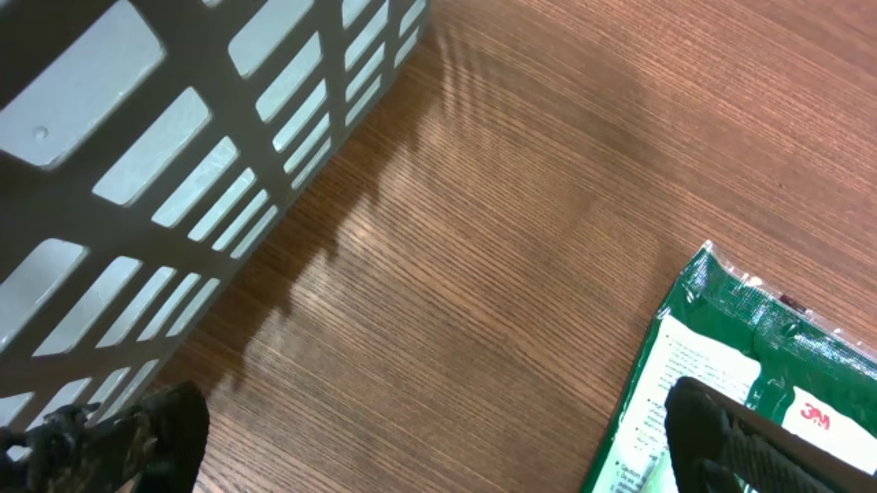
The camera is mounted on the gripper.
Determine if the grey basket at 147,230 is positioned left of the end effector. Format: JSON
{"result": true}
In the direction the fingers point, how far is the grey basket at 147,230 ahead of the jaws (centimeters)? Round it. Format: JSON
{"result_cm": 2}
